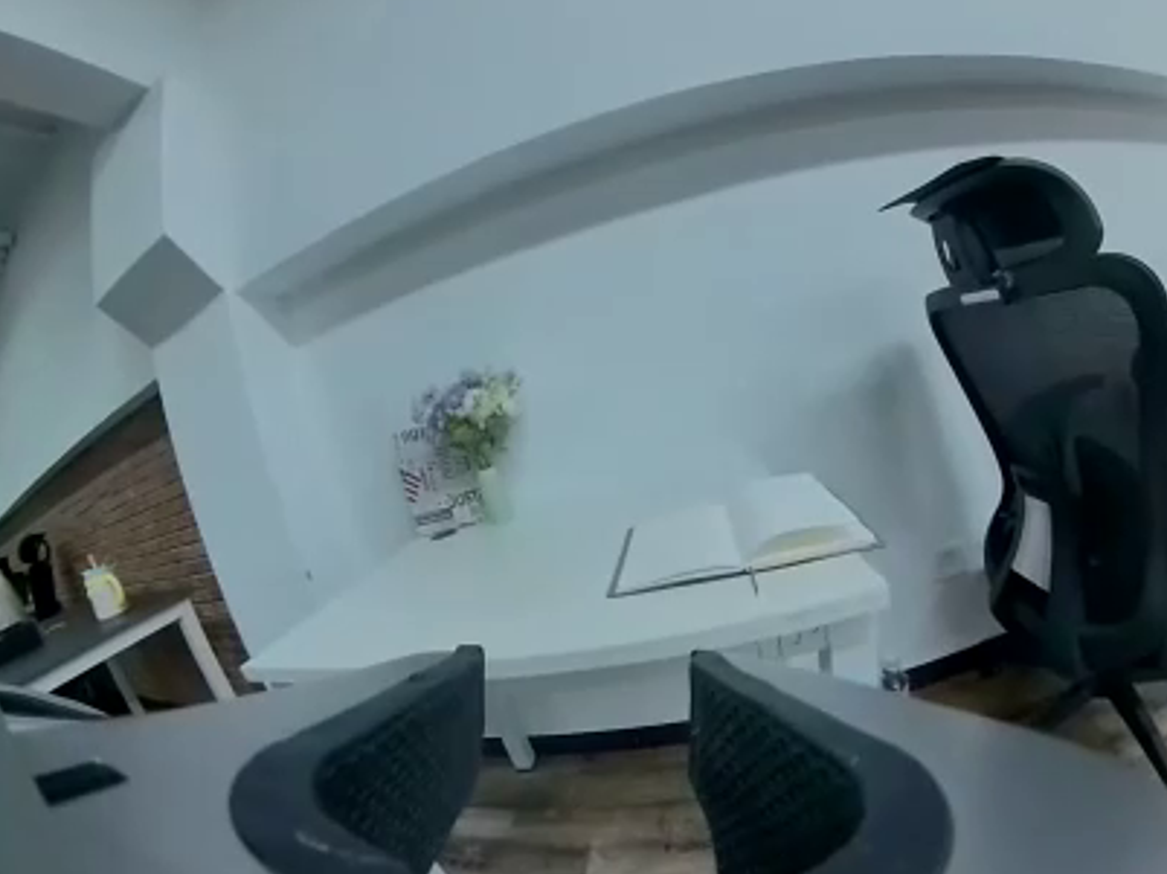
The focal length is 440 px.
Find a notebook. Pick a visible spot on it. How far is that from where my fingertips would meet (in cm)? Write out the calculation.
Where the fingertips would meet: at (549, 641), depth ≈ 10.7 cm
Notebook: at (788, 521), depth ≈ 48.0 cm
Forward = object depth - fingertip depth = 48.0 - 10.7 = 37.3 cm
Right of the fingertips ≈ 25.5 cm
Down from the fingertips ≈ 4.8 cm
Total distance = √(forward² + right² + down²) = √(37.3² + 25.5² + 4.8²) = 45.4 cm
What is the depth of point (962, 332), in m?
0.621
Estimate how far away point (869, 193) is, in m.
0.779
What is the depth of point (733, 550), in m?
0.485
